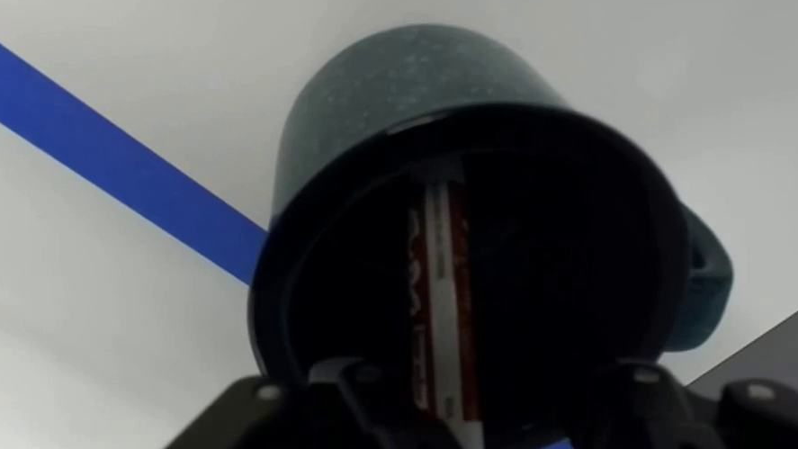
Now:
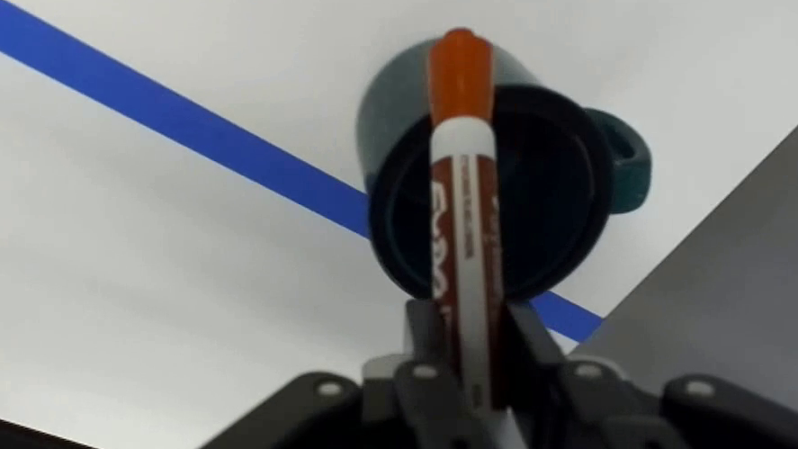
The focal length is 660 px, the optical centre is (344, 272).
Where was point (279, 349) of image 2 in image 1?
[129, 428]
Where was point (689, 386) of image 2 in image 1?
on the gripper
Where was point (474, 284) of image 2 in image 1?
moved
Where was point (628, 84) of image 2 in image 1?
[686, 138]
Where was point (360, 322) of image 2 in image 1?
hidden
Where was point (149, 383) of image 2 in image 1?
out of view
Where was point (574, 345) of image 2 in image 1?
out of view
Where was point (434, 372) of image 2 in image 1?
on the gripper
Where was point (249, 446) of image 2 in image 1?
on the gripper
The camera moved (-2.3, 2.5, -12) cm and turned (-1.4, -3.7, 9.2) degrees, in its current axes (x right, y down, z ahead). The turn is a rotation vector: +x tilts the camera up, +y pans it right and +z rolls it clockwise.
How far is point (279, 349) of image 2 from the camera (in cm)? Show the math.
Same point in image 1: (129, 428)
Lens distortion: small
With the camera's turn undone = (129, 428) rotated by (1.4, 3.7, -9.2) degrees = (202, 437)
Parallax in y = 437 - 349 = 88 px
Pixels from centre = 437 - 272 = 165 px
Depth = (focal length * move down - pixels from centre * move ahead) / parallax = (660 * 2.5 - 165 * (-12)) / 88 = (1650 - (-1980)) / 88 = 3630 / 88 = 41.2 cm
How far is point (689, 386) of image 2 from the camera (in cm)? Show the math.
Same point in image 1: it moves with the camera, so can't triangulate
Estimated depth: about 12.0 cm
